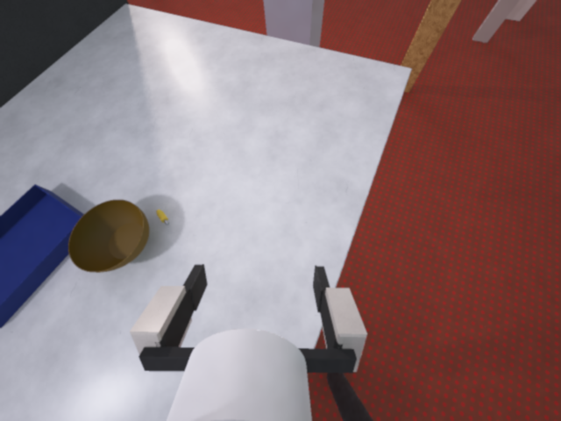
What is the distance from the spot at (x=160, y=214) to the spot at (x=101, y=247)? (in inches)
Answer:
5
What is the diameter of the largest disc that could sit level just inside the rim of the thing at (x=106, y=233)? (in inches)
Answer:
5
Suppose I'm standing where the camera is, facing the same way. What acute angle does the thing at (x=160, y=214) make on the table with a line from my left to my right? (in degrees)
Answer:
48
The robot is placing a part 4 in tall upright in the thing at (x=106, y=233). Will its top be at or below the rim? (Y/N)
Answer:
N
